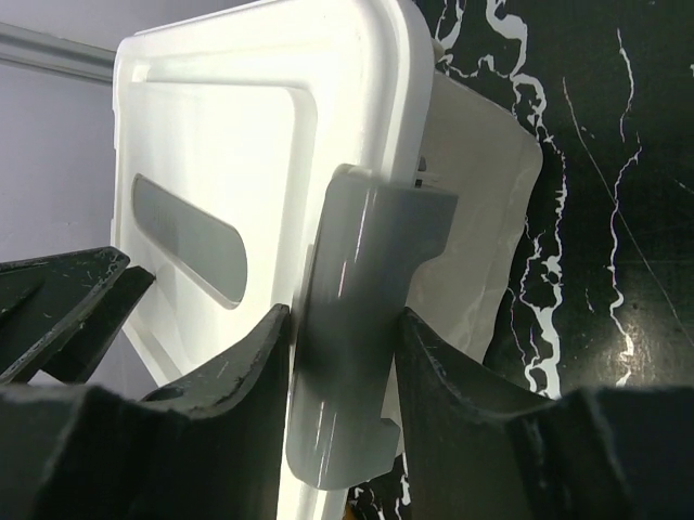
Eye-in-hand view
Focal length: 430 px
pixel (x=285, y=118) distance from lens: 14.0cm
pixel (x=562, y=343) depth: 22.9cm
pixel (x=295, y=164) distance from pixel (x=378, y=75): 4.2cm
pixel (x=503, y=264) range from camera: 23.6cm
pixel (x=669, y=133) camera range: 19.0cm
